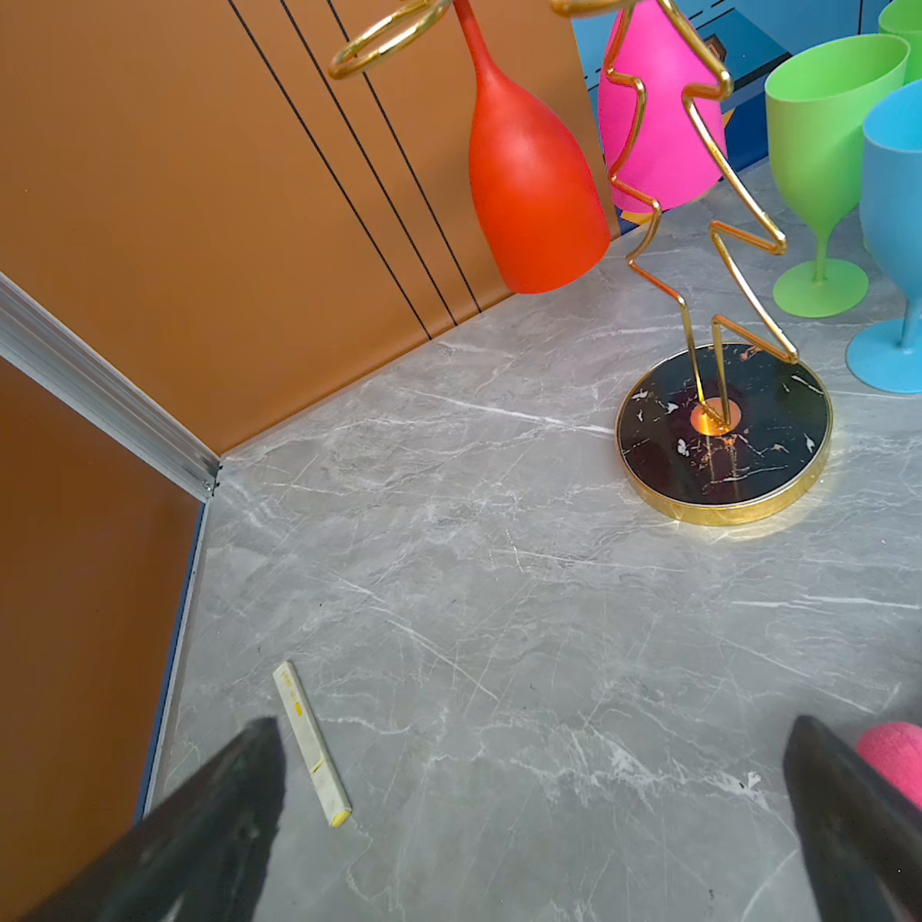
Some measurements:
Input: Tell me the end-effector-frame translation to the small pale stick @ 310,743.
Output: You'd move 156 millimetres left, 247 millimetres down and 180 millimetres forward.
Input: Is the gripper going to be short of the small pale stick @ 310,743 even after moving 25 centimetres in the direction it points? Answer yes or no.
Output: no
